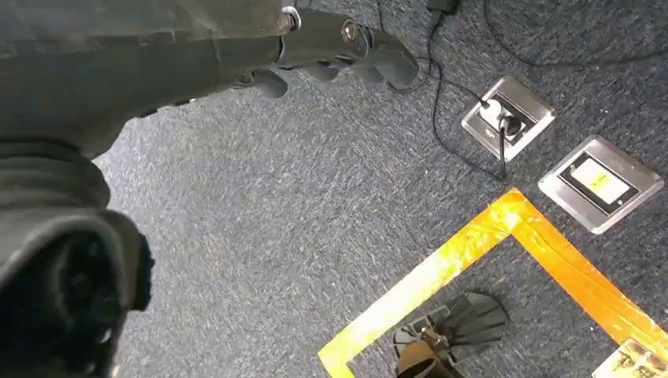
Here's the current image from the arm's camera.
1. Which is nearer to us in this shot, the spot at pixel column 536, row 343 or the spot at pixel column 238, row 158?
spot at pixel column 536, row 343
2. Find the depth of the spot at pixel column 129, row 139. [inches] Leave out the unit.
54.5
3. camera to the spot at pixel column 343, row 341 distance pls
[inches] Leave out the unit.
30.4
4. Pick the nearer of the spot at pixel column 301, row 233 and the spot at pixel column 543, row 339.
spot at pixel column 543, row 339
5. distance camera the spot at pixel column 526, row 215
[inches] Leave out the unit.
22.7
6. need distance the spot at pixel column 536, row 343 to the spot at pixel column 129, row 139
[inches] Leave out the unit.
60.1
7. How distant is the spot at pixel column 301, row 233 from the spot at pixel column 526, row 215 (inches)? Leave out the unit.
19.9
